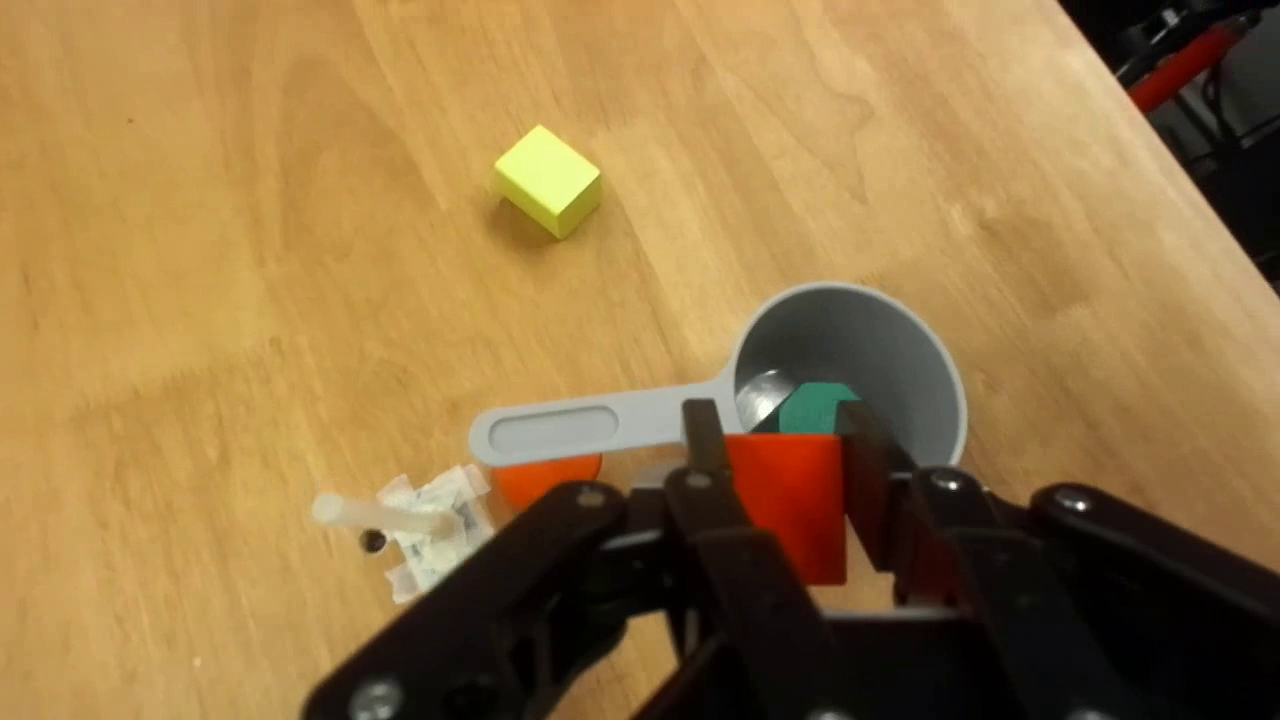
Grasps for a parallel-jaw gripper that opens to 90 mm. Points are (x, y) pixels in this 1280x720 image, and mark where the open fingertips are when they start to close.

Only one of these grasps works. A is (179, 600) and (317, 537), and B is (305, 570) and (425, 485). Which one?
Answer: B

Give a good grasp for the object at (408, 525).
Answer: [[368, 464], [412, 552]]

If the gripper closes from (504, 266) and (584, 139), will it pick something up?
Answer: Yes

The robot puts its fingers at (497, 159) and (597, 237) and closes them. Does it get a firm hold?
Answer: Yes

